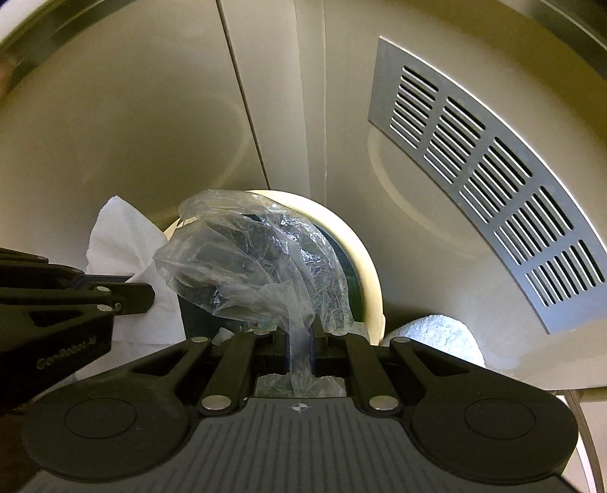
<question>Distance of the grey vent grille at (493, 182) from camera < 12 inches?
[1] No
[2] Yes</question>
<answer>[2] Yes</answer>
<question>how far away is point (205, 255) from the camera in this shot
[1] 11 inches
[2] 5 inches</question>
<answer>[2] 5 inches</answer>
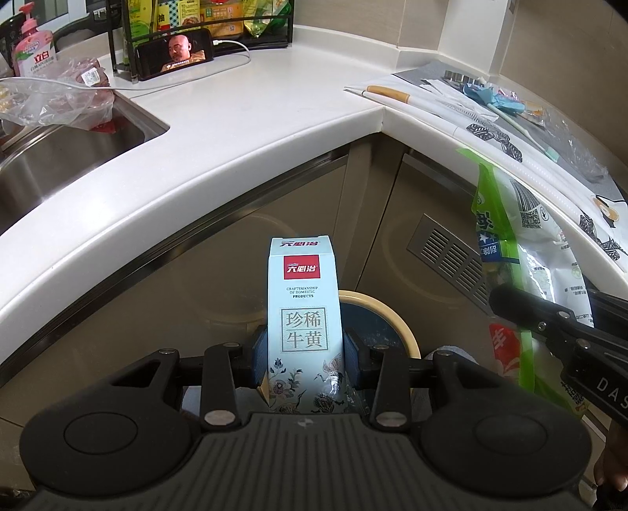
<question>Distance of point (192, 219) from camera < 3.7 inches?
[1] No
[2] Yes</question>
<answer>[1] No</answer>
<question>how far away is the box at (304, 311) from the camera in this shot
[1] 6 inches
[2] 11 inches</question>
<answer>[1] 6 inches</answer>
